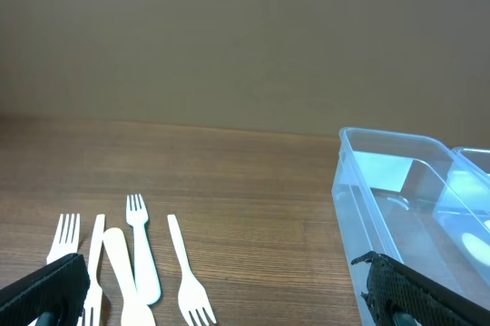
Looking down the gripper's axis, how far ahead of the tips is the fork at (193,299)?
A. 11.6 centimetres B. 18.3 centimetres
A. 11.6 centimetres
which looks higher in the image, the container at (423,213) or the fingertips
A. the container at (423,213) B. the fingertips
A. the container at (423,213)
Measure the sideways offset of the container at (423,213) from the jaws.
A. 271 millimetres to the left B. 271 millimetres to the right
B. 271 millimetres to the right
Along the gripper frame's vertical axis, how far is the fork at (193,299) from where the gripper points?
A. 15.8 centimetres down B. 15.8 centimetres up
A. 15.8 centimetres down
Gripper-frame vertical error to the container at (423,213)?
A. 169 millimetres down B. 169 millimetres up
A. 169 millimetres down
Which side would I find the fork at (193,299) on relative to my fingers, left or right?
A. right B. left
B. left
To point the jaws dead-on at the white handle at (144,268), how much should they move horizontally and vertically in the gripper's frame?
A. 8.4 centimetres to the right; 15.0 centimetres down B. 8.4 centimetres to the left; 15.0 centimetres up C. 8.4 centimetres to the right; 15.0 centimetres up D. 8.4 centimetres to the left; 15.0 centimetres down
D. 8.4 centimetres to the left; 15.0 centimetres down
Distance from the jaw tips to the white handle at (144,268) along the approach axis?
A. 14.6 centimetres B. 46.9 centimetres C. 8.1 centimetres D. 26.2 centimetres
A. 14.6 centimetres
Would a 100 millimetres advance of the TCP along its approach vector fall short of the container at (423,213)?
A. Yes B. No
A. Yes
